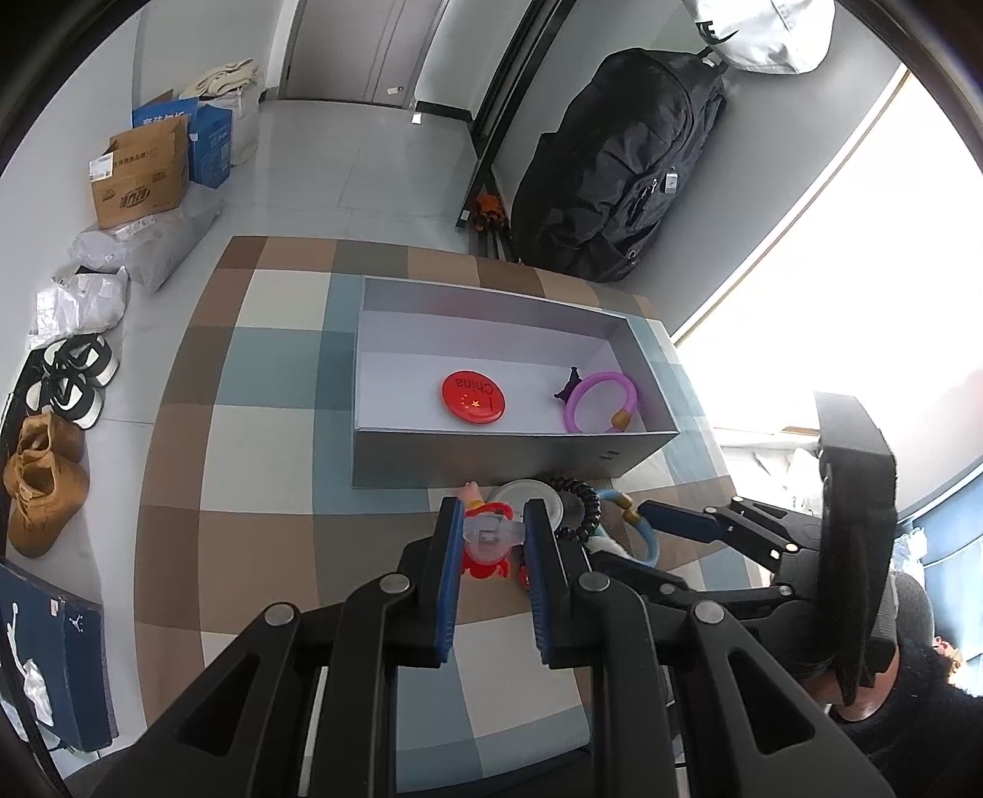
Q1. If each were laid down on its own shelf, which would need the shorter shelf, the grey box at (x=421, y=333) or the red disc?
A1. the red disc

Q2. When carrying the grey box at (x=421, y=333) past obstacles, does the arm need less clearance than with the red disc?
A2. no

